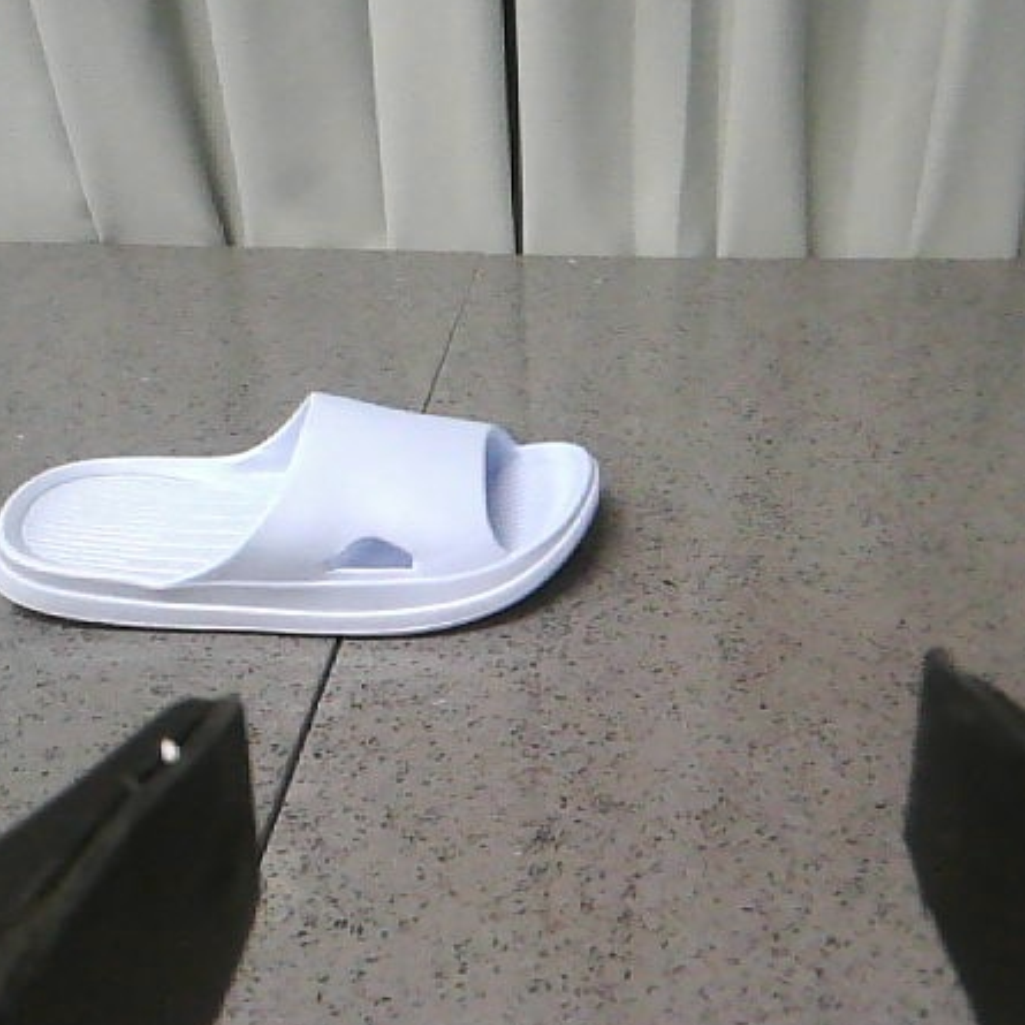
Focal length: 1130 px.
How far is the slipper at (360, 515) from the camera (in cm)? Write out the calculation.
Actual size ≈ 22.9 cm
Edge pixels: (7, 503), (587, 523)
Apparent size = √((587 − 7)² + (523 − 503)²) = 580 px
Depth = focal length × actual size / apparent size = 1130 × 22.9 / 580 = 44.6 cm
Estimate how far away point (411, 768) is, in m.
0.37
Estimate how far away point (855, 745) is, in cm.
37.6
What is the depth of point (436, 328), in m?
0.66
